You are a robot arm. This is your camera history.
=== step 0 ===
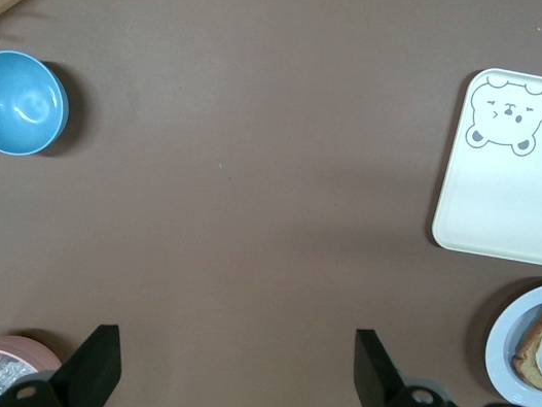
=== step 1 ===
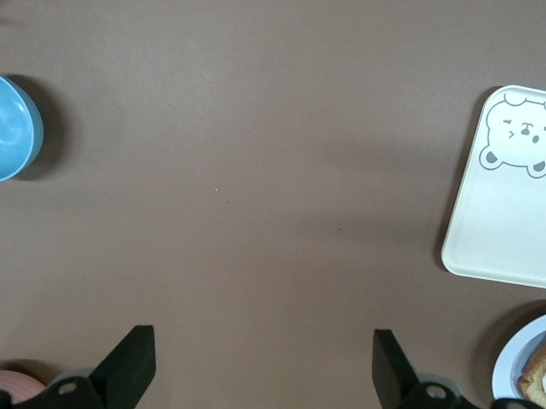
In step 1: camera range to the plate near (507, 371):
0.537m
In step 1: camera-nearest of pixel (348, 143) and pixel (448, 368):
Pixel (348, 143)
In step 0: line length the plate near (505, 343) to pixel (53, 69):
0.792m
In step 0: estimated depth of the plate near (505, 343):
0.624m
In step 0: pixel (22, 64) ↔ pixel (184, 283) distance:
0.383m
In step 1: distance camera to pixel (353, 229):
0.519m
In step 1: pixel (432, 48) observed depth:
0.463m
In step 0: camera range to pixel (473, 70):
0.565m
